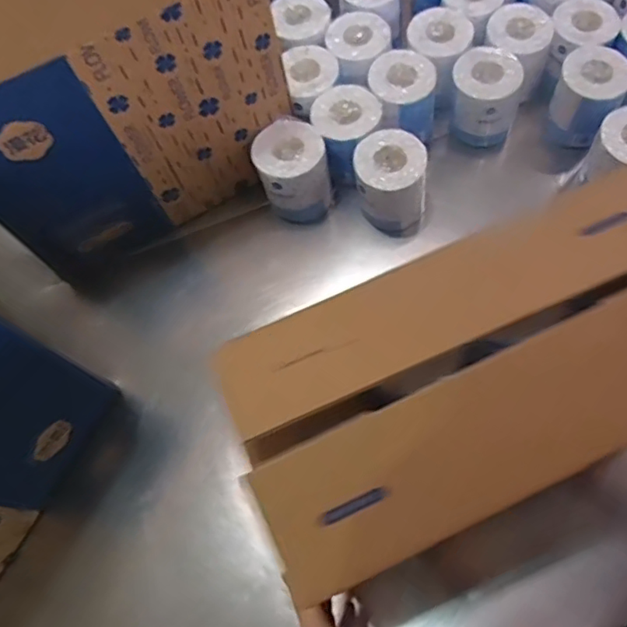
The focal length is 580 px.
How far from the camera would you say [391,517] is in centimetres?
39.9

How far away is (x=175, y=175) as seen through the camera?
831mm

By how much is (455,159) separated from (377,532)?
68.1 cm

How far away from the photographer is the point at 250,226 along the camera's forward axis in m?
0.929

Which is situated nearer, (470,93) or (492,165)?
(470,93)

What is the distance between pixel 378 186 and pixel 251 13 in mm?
251

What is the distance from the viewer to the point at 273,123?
0.840 metres

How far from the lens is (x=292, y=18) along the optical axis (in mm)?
929

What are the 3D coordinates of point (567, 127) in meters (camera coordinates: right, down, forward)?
(0.400, -0.292, 0.878)

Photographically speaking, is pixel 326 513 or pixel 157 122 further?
pixel 157 122

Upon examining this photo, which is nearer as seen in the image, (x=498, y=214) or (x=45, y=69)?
(x=45, y=69)

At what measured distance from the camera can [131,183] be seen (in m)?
0.814

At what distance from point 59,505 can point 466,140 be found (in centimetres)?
78.8

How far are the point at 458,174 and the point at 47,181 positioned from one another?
1.887ft

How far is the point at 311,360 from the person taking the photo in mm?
437

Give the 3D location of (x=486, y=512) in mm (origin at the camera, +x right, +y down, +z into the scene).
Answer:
(125, 143, 404)

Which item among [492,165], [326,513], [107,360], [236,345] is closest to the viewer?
[326,513]

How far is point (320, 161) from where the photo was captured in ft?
2.696

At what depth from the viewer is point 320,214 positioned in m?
0.905

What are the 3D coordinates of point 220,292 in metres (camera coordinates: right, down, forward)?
(-0.148, -0.034, 0.982)

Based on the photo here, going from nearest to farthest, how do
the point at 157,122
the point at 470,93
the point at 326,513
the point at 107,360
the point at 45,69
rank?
the point at 326,513 < the point at 45,69 < the point at 157,122 < the point at 470,93 < the point at 107,360

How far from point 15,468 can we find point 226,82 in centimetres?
52.1

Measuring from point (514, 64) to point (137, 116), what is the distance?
530 mm
